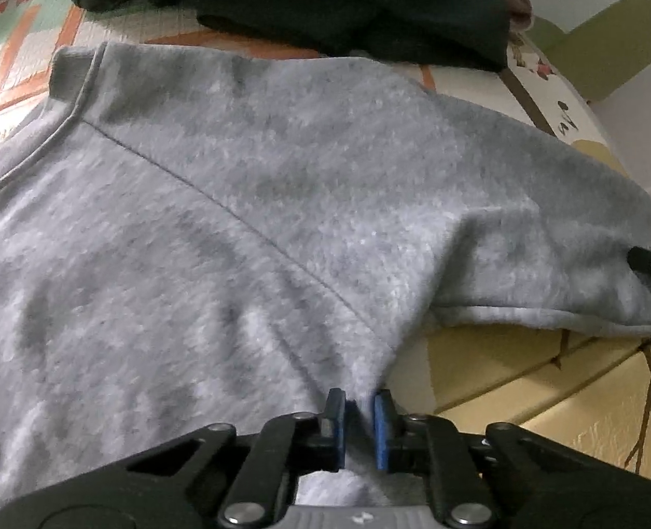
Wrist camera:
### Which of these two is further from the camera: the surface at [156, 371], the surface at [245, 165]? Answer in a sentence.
The surface at [245, 165] lies farther out.

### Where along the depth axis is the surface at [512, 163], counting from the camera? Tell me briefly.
Somewhere near 23.8 cm.

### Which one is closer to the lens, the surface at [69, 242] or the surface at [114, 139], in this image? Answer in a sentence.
The surface at [69, 242] sits closer.

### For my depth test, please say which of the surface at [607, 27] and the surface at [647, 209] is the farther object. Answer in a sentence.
The surface at [607, 27] is farther.

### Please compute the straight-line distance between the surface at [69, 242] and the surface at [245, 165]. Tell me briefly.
About 10.0 cm apart.

